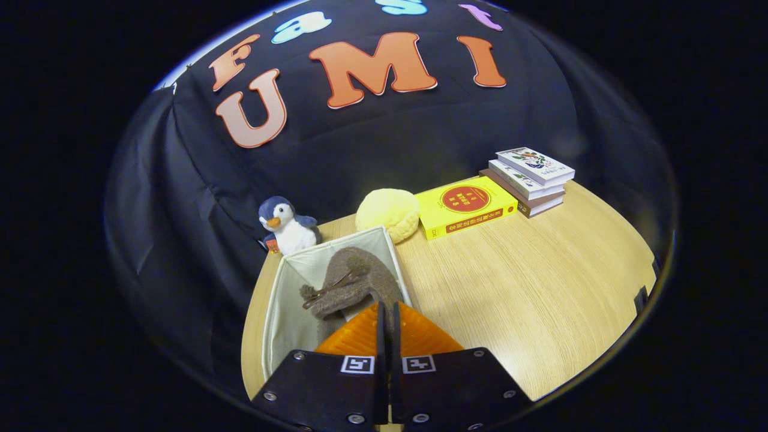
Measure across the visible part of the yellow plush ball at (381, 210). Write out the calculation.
Actual span ≈ 15.1 cm
Edges: (360, 204), (419, 222)
Apparent span = √((419 − 360)² + (222 − 204)²) = 62 px
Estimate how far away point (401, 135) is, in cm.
58.8
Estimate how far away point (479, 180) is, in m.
0.567
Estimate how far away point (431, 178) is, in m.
0.695
